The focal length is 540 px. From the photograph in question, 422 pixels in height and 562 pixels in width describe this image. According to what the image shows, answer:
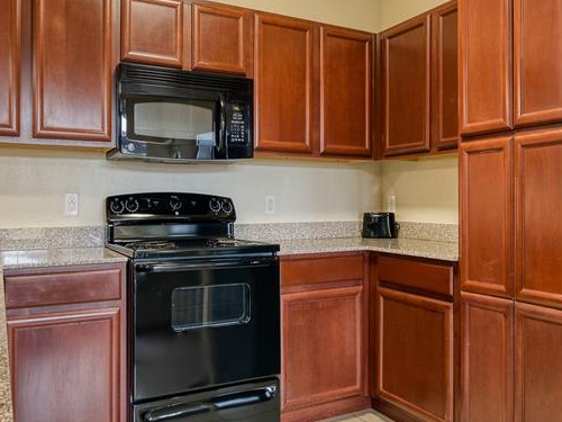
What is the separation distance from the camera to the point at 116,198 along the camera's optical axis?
2790mm

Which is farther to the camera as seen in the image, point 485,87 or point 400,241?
point 400,241

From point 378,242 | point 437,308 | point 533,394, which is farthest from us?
point 378,242

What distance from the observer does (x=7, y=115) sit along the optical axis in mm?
2355

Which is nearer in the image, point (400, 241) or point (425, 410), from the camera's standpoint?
point (425, 410)

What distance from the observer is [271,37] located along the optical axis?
2.95m

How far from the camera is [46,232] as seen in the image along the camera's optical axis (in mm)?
2684

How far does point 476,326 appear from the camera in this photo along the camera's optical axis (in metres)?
2.28

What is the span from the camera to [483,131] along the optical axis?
226 cm

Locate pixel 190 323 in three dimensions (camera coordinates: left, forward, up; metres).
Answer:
(0.40, 2.37, -0.49)

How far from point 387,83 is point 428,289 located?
1.31 metres

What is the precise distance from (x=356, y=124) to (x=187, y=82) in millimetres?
1079

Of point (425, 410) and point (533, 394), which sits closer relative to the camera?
point (533, 394)

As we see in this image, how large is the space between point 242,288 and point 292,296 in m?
0.32

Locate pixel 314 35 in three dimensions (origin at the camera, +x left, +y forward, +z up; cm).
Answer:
(-18, 306, 98)

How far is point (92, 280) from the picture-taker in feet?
7.36

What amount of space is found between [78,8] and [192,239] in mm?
1235

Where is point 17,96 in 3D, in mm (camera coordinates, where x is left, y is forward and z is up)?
(1158, 2375, 503)

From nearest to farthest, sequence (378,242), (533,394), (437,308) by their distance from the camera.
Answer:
(533,394) → (437,308) → (378,242)

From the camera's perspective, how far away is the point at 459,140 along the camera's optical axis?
2373 millimetres

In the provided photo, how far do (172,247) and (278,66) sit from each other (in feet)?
3.80

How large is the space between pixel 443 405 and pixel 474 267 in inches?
26.3

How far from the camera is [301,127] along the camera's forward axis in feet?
9.95
